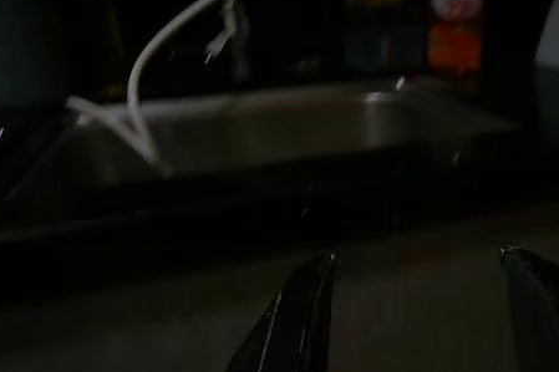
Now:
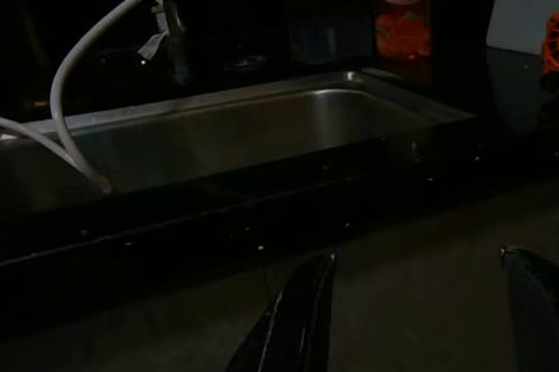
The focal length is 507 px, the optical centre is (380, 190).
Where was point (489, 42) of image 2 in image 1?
[539, 59]
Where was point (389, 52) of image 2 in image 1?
[439, 63]
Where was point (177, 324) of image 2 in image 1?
[226, 295]
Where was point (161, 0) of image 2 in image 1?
[231, 1]
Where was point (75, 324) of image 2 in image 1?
[138, 285]
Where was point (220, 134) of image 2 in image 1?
[274, 130]
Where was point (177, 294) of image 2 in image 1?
[229, 268]
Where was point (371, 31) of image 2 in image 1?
[424, 42]
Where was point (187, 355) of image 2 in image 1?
[232, 326]
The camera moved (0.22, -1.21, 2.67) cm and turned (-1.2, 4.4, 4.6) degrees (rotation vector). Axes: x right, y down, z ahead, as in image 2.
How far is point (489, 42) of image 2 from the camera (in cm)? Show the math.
In image 1: (539, 59)
Lens distortion: small
With the camera's turn undone = (539, 59) rotated by (1.2, -4.4, -4.6) degrees = (487, 40)
Disparity in x = 487 − 489 = -2 px, too small to triangulate
Estimated depth ≈ 85.5 cm
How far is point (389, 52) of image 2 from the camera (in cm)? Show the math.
In image 1: (439, 63)
Lens distortion: small
With the camera's turn undone = (439, 63) rotated by (1.2, -4.4, -4.6) degrees = (389, 50)
Disparity in y = 50 − 52 = -2 px, too small to triangulate
Estimated depth ≈ 80.0 cm
